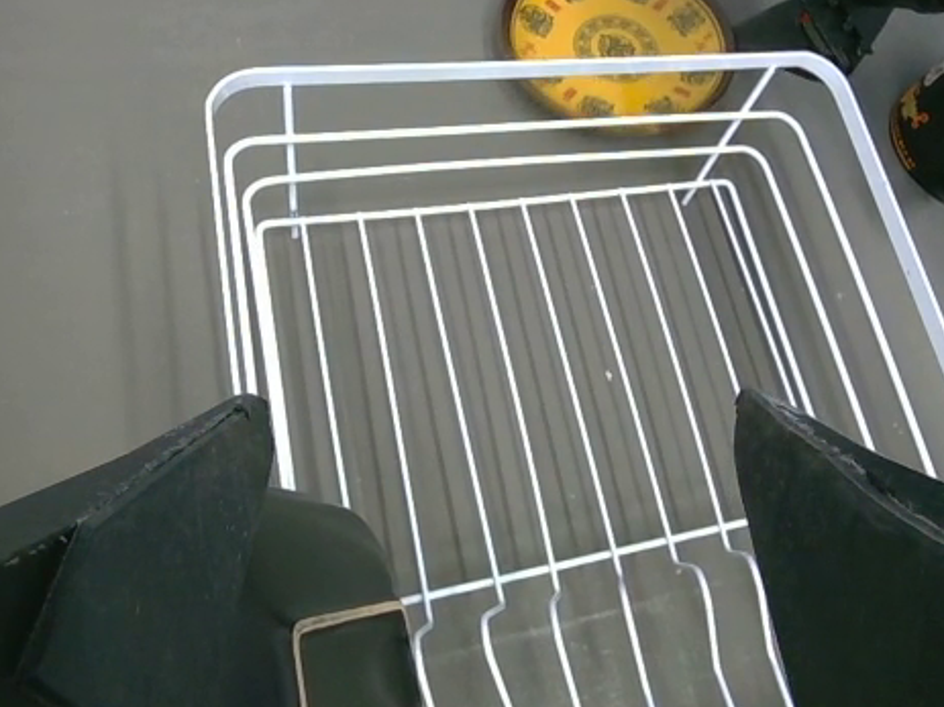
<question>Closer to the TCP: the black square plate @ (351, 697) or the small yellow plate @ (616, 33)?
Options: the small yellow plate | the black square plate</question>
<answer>the black square plate</answer>
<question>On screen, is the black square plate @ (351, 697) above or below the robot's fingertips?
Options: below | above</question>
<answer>below</answer>
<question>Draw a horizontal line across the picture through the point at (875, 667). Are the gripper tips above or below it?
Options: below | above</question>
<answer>above</answer>
